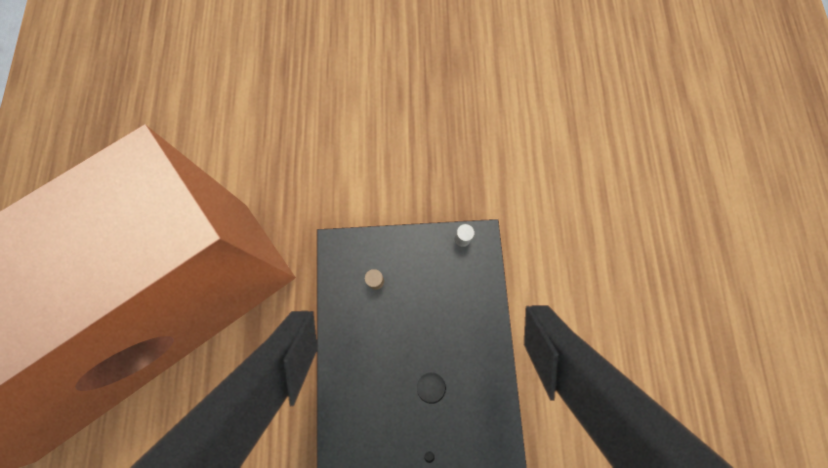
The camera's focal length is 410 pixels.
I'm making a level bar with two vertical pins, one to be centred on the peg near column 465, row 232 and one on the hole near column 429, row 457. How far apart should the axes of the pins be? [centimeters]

10 centimetres.

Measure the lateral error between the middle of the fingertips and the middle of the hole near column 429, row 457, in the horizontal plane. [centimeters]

6 centimetres.

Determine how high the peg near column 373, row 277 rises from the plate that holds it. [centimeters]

1 centimetre.

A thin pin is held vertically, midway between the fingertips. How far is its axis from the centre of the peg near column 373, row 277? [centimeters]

3 centimetres.

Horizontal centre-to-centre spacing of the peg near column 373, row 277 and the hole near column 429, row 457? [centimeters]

8 centimetres.

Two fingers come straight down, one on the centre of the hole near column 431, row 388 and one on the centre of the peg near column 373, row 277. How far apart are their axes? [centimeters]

6 centimetres.

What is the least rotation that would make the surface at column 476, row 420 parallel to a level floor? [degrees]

0 deg.

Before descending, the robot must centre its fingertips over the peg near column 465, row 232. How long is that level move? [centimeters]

5 centimetres.

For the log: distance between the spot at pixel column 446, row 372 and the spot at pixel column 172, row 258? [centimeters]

13 centimetres.

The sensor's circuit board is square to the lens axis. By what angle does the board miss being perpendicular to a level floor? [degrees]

76 deg.

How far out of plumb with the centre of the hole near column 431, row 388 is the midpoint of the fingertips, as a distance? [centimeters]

3 centimetres.

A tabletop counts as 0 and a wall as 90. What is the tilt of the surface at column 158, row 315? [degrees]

90 deg.

